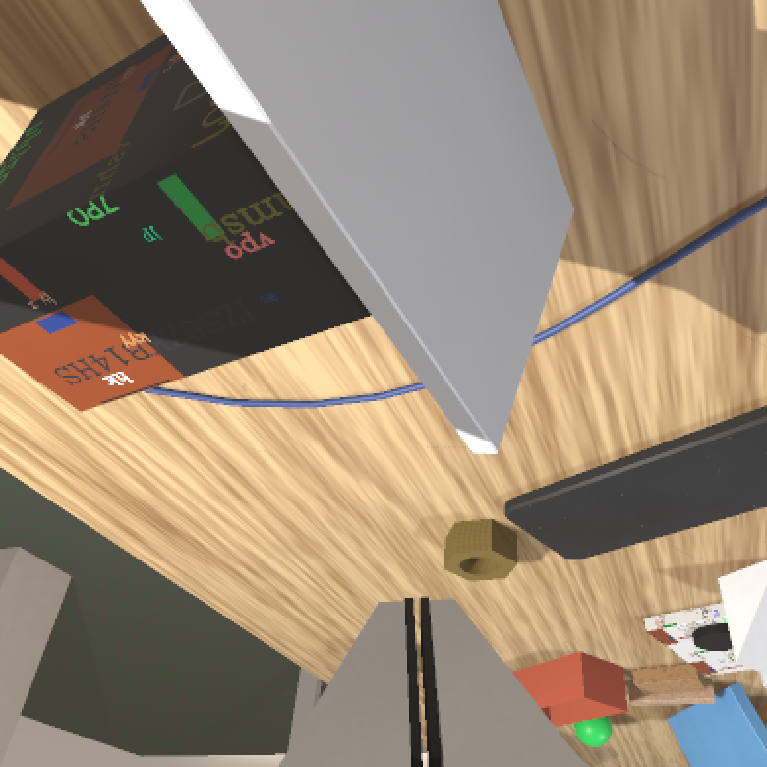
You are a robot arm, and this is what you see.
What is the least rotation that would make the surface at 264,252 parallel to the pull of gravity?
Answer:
90 deg.
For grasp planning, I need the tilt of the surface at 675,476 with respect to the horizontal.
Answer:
0 deg.
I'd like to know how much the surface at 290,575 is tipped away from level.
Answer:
0 deg.
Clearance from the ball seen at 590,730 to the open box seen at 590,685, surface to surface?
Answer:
65 mm.
